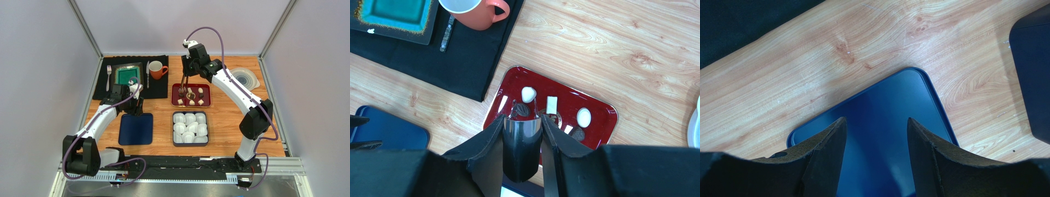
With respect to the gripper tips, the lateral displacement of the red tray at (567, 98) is 9.2 centimetres to the right.
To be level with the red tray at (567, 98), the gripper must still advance 14.6 centimetres.
